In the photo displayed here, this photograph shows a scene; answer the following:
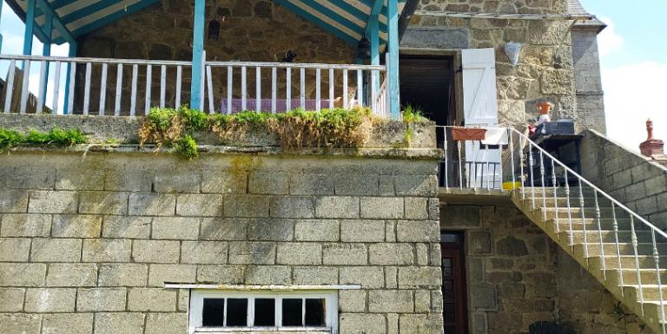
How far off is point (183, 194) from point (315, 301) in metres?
1.44

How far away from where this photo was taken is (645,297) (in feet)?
18.7

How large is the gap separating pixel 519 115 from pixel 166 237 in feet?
20.7

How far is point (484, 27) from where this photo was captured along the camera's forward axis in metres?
9.73

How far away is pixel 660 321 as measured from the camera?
5309mm

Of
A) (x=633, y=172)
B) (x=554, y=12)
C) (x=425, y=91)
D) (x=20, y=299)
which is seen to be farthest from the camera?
(x=425, y=91)

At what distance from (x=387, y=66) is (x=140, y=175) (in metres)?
2.49

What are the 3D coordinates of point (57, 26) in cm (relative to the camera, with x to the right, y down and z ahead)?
(-345, -176, 761)

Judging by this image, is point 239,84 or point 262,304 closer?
point 262,304

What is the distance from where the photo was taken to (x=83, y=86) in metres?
8.27

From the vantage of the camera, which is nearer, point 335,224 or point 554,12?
point 335,224

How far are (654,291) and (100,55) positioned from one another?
719 centimetres

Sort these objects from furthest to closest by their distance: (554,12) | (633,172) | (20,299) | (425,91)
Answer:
(425,91)
(554,12)
(633,172)
(20,299)

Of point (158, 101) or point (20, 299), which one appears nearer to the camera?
point (20, 299)

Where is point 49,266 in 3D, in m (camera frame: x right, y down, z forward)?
(-2.31, 0.81, 4.96)

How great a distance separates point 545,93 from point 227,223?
637 centimetres

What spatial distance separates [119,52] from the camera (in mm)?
8320

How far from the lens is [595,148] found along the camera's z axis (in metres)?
8.12

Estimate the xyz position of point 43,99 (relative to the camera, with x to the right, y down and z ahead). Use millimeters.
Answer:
(-2681, -627, 5633)

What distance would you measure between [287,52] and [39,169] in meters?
4.12

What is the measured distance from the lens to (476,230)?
8.54 metres

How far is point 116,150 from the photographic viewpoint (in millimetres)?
5172

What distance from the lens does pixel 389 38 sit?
19.7 ft
